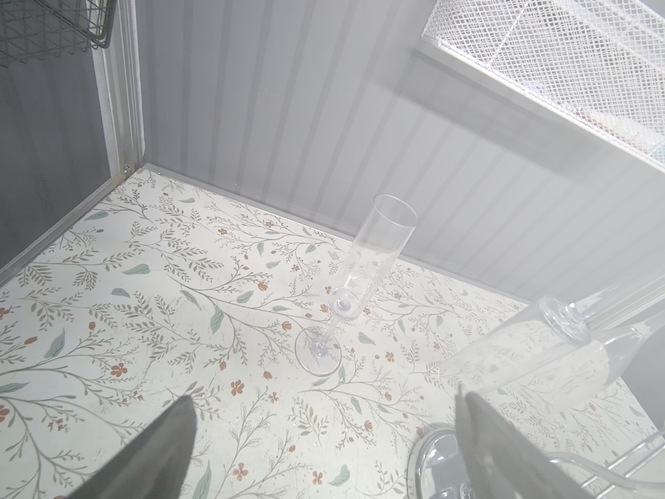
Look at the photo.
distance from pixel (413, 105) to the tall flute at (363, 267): 33.4 cm
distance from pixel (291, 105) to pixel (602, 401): 80.7 cm
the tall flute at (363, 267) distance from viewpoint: 28.3 cm
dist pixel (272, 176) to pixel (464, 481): 55.4 cm
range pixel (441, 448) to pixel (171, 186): 59.2 cm
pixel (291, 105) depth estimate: 49.1 cm
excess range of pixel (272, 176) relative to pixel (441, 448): 20.8 cm
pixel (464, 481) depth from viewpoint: 35.2 cm
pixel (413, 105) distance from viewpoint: 48.0 cm
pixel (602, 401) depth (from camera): 56.7 cm
